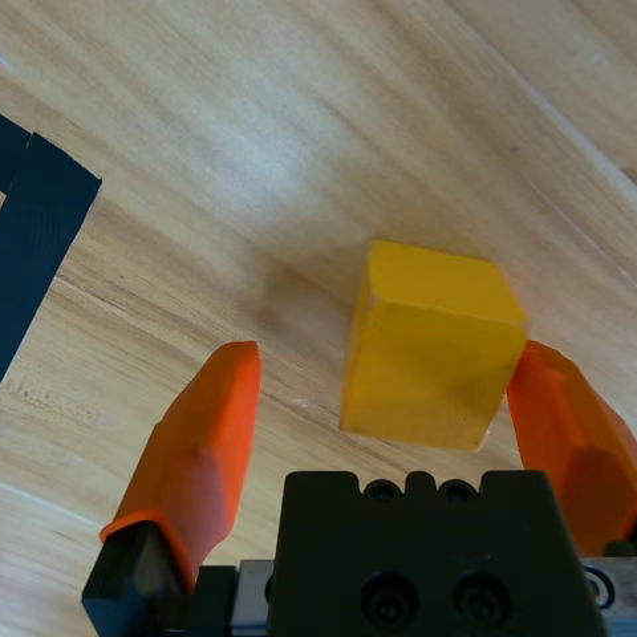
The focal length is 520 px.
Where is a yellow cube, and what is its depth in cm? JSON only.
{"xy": [438, 321], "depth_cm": 11.7}
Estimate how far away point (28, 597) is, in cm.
23.0
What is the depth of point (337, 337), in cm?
16.6
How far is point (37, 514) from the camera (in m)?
0.204
